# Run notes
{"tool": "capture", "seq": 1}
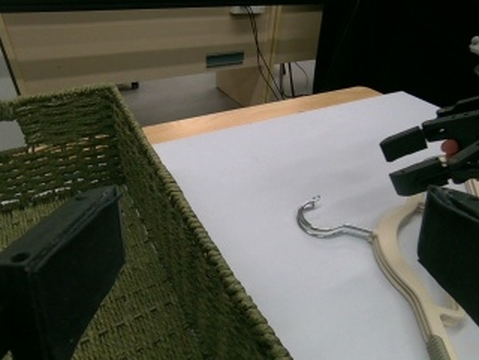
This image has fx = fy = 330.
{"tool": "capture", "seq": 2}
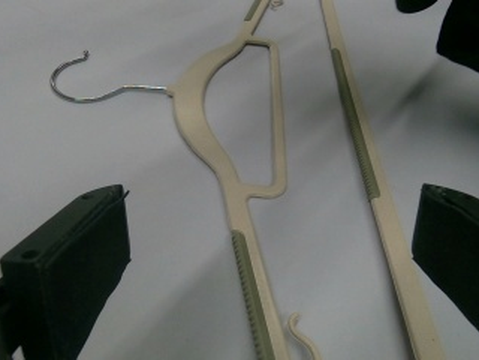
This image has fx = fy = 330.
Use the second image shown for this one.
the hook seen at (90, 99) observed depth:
20.4 centimeters.
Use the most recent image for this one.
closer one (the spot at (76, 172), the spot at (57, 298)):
The spot at (57, 298).
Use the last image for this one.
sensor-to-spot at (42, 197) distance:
15.9 centimeters.
